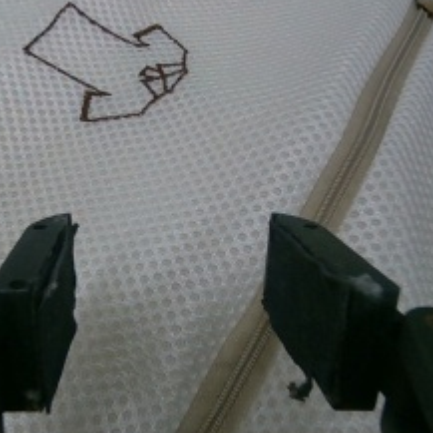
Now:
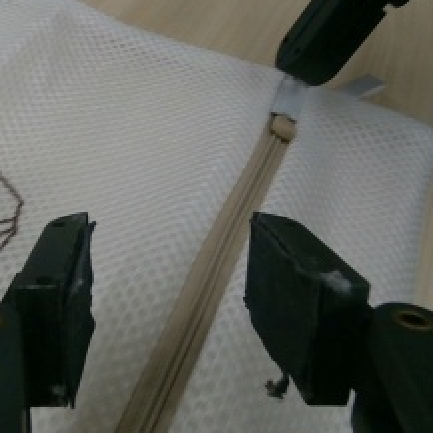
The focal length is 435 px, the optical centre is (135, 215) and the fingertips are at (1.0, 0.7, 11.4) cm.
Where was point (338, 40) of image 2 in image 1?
out of view
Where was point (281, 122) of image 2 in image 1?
[425, 1]
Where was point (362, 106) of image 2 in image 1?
out of view
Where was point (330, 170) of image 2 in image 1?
out of view
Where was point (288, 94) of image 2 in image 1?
out of view
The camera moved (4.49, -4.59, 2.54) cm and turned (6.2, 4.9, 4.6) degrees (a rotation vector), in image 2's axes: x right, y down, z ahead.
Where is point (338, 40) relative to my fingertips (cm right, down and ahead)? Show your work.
Match in image 1: out of view, so can't triangulate
Depth ≈ 18.3 cm
Right of the camera = (x - centre x) * depth / focal length = (338 - 135) * 18.3 / 435 = 8.5 cm
Down from the camera = (y - centre y) * depth / focal length = (40 - 215) * 18.3 / 435 = -7.4 cm
Offset = (right, down, depth) - fingertips = (8.5, -7.4, 18.3) - (1.0, 0.7, 11.4) = (7.5, -8.1, 6.9) cm
Between the fingers? no
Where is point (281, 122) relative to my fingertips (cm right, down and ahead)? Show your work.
Match in image 1: (425, 1)
Lens distortion: small
Corrected for the turn = (425, 1) rotated by (-6.2, -4.9, -4.6) degrees = (348, 47)
Parallax in y = 47 - 122 = -75 px
Pixels from centre = 47 - 215 = -168 px
Depth = (focal length * move down - pixels from centre * move ahead) / parallax = (435 * (-4.59) - (-168) * 2.54) / (-75) = (-1996.65 - (-426.72)) / (-75) = -1569.93 / (-75) = 20.9 cm
Right of the camera = (x - centre x) * depth / focal length = (281 - 135) * 20.9 / 435 = 7.0 cm
Down from the camera = (y - centre y) * depth / focal length = (122 - 215) * 20.9 / 435 = -4.5 cm
Offset = (right, down, depth) - fingertips = (7.0, -4.5, 20.9) - (1.0, 0.7, 11.4) = (6.0, -5.2, 9.5) cm
Between the fingers? no
